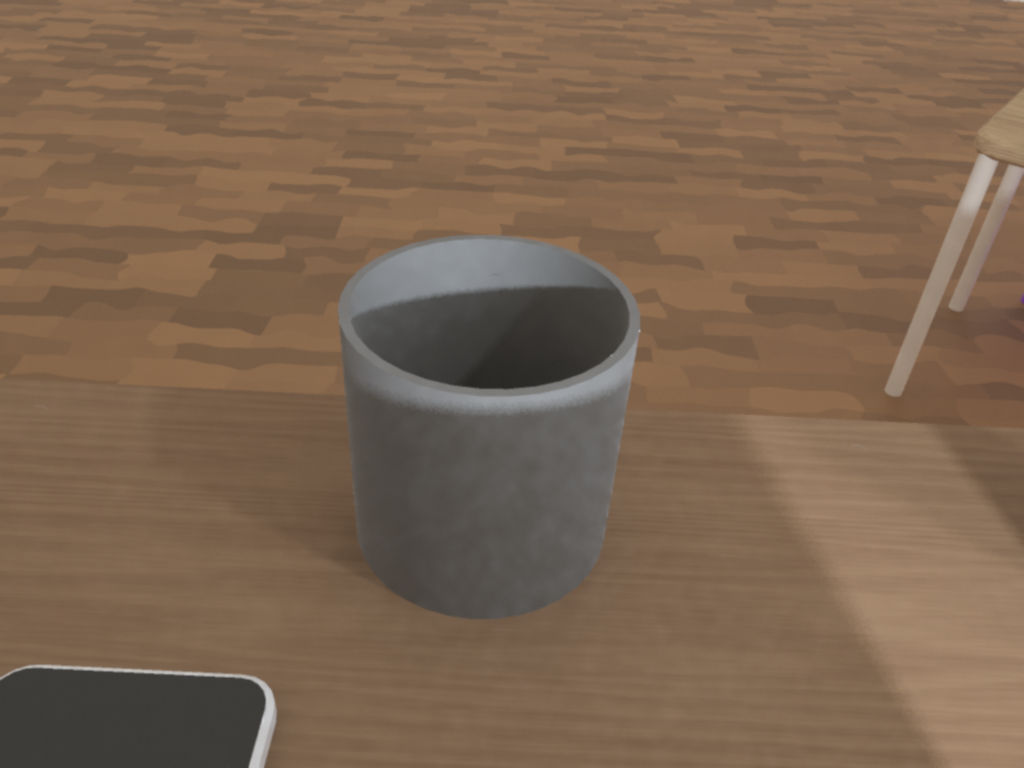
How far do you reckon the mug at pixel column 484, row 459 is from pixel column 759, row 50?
3.35 metres.
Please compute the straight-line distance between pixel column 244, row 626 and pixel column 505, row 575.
0.08 metres.
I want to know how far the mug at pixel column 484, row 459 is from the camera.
0.22 metres.
